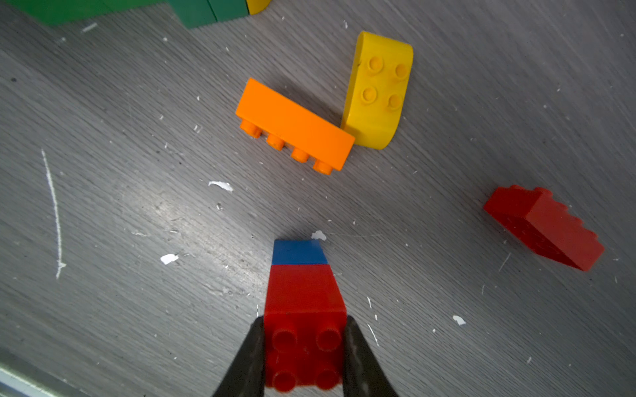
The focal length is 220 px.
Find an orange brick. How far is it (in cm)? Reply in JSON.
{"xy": [268, 112], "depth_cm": 11.4}
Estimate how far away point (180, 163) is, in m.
0.143
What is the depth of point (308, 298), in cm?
8.7
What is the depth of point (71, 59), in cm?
13.0
